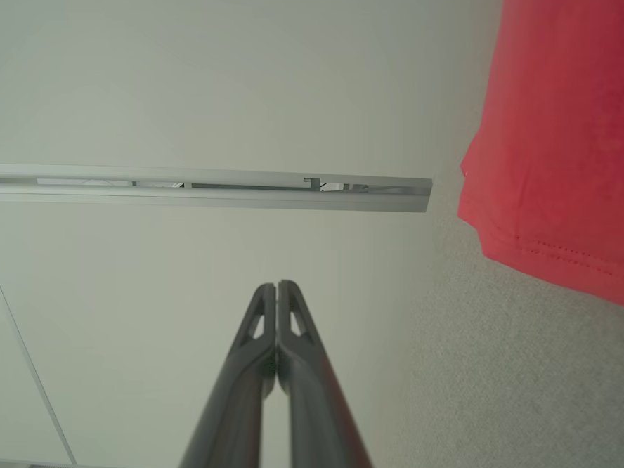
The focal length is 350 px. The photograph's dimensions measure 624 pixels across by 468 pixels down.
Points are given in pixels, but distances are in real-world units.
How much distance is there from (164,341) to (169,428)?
37.5 cm

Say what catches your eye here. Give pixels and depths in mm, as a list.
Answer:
- garment [606, 135]: 139 mm

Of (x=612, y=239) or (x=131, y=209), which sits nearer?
(x=612, y=239)

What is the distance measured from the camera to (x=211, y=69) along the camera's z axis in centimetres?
62.6

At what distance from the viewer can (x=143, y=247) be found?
2.527 feet

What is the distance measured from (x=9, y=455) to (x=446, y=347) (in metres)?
1.624

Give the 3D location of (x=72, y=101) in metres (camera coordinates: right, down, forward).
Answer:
(-0.463, -0.259, 0.637)

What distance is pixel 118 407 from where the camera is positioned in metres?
0.991

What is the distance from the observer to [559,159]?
156 millimetres

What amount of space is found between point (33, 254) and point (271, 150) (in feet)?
2.114

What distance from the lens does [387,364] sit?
0.908 metres

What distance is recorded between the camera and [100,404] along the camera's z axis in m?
0.985

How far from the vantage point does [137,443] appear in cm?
106.3

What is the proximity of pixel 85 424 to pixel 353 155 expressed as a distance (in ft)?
3.915

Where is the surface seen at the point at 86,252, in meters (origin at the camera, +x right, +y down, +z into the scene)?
(-0.540, 0.043, 0.772)

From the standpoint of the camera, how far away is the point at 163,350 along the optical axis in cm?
89.6

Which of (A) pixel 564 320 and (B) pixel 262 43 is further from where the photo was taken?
(B) pixel 262 43

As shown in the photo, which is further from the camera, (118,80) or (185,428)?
(185,428)
